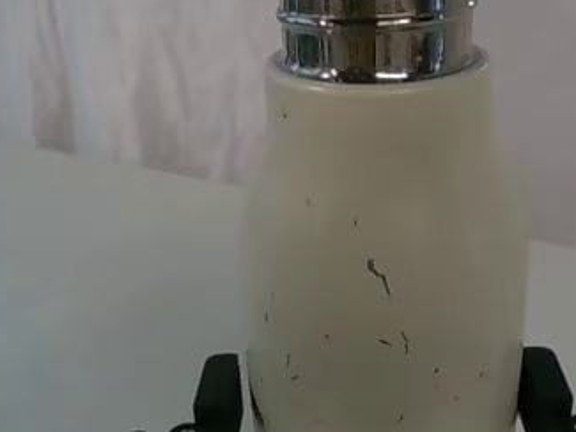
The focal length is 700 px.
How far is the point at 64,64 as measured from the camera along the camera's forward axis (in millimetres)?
693

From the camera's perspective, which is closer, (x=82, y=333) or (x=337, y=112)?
(x=337, y=112)

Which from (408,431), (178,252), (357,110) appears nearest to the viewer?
(357,110)

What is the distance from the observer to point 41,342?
0.406 m

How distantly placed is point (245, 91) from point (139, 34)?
0.115 meters

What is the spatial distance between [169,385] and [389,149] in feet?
0.902

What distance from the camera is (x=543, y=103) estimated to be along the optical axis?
18.72 inches

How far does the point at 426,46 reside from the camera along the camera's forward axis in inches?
4.64

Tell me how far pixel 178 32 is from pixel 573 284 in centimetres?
39.0

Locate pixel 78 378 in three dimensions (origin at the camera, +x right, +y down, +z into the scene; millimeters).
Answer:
(-106, 82, 378)

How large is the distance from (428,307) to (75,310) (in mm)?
337

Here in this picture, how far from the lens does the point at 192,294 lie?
43.9 centimetres

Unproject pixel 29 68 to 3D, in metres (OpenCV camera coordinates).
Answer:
(-0.260, -0.150, 0.717)

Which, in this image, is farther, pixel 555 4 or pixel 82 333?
pixel 555 4

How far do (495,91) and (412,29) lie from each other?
15.70 inches

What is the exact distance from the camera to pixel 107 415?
35.2cm

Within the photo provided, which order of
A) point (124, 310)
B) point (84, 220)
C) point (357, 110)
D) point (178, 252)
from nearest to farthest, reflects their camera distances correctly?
point (357, 110)
point (124, 310)
point (178, 252)
point (84, 220)

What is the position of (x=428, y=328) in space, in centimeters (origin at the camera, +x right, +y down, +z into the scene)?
(2.7, 2.2, 13.5)

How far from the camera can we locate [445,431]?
0.476 ft

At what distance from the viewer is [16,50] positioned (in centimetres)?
71.4

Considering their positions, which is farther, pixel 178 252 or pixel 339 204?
pixel 178 252

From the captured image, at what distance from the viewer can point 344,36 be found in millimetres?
118

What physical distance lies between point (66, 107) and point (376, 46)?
653 mm
